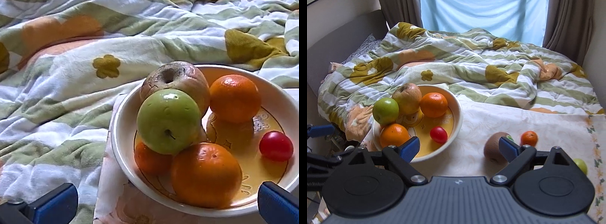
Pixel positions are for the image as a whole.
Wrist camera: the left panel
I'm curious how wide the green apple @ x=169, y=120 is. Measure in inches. 2.0 inches
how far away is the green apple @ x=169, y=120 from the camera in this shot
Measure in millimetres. 231 millimetres
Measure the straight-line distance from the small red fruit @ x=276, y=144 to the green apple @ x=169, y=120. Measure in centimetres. 11.2 centimetres
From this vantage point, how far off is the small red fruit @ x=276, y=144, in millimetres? 273 millimetres
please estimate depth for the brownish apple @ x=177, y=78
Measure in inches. 11.4 inches
